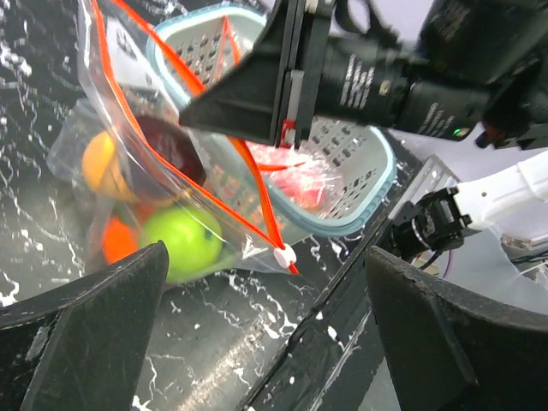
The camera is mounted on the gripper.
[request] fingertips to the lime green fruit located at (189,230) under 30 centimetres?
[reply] yes
